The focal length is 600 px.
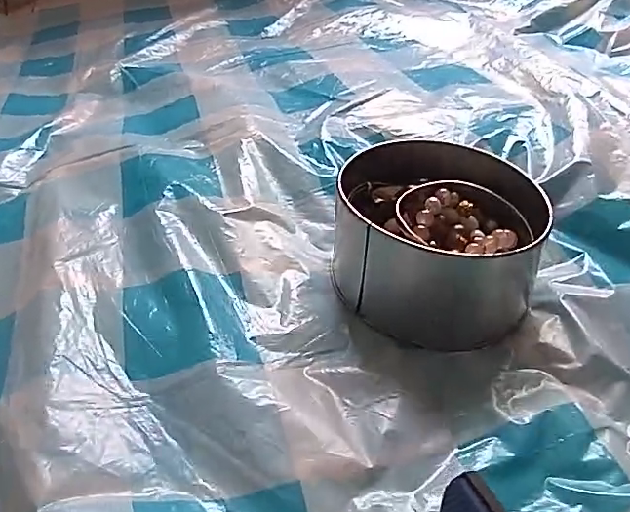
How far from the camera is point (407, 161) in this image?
0.989ft

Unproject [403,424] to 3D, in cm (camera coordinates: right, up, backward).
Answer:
(3.3, -6.0, -21.3)

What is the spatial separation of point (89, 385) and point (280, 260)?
10.8 cm

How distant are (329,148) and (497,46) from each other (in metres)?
0.222

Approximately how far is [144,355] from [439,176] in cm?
17.2

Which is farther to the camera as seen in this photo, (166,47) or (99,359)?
(166,47)

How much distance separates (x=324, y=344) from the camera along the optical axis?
245 mm

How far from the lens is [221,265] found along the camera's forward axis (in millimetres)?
274

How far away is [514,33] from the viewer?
0.587 m

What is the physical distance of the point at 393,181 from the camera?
302 millimetres

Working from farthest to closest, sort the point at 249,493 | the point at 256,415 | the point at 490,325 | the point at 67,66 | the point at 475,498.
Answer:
the point at 67,66 → the point at 490,325 → the point at 256,415 → the point at 249,493 → the point at 475,498

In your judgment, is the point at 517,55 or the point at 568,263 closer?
the point at 568,263

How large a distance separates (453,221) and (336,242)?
5.7 centimetres

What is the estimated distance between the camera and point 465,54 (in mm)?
488

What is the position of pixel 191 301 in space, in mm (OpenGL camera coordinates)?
(-52, -19, -251)

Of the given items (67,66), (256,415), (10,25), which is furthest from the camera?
(10,25)

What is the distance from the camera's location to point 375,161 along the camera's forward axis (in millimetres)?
294

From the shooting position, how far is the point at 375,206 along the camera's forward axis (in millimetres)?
296

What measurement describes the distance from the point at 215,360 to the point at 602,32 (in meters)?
0.562

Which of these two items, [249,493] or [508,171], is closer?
[249,493]

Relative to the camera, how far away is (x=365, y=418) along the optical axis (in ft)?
0.700

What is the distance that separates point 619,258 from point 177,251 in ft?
0.727

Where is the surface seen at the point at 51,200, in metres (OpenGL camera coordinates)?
(-0.145, 0.033, -0.311)
